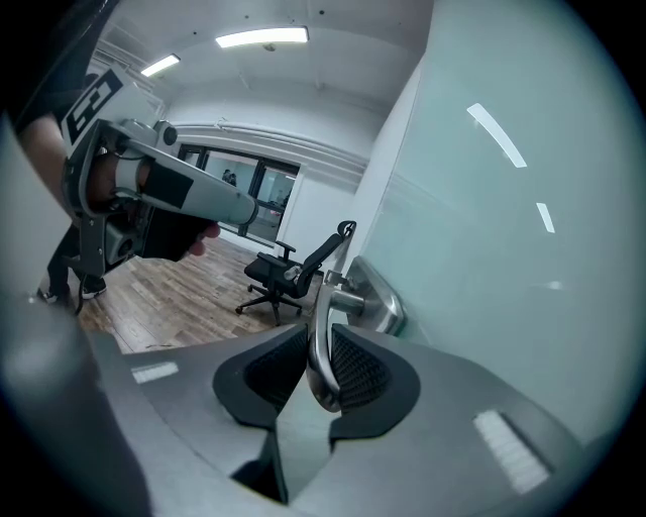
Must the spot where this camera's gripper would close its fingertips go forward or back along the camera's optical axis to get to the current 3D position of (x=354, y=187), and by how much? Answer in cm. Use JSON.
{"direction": "forward", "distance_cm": 204.5}

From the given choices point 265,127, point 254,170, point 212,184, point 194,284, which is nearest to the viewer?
point 212,184

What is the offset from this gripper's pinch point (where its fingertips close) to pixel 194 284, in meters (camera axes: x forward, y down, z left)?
(1.104, 0.248, 1.277)

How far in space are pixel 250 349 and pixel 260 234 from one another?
2868 millimetres

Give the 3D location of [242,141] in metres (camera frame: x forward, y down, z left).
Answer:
(2.023, -1.875, 1.374)

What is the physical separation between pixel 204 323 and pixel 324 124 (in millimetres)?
2753

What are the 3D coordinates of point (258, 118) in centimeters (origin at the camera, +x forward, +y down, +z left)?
(184.5, -217.0, 105.8)

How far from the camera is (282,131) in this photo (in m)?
1.794

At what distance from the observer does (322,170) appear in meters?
2.135

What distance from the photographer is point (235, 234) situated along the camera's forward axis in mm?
2516

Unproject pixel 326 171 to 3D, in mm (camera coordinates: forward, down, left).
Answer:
(2135, -1251, -26)

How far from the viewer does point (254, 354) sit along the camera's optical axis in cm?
6.1

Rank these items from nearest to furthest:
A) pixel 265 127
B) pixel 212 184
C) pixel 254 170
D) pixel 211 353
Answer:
pixel 211 353 → pixel 212 184 → pixel 265 127 → pixel 254 170

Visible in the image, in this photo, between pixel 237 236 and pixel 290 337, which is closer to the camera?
pixel 290 337

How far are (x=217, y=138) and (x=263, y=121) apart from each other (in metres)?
0.980

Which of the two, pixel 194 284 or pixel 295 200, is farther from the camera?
pixel 295 200

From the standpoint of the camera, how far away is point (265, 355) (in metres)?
0.063

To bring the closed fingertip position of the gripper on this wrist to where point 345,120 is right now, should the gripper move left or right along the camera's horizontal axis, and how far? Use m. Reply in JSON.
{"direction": "right", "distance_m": 0.316}

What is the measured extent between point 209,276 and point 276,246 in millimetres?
1143

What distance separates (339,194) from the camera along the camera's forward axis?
218.9 cm

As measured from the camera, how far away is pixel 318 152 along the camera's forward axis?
197.8cm

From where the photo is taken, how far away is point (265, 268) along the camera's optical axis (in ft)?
3.997

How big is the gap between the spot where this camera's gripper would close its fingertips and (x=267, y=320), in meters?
1.350

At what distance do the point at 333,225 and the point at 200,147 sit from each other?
3200 mm

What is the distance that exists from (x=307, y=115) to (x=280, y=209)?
157.6 centimetres

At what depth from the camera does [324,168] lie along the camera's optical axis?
2126mm

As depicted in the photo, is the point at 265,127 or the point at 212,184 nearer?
the point at 212,184
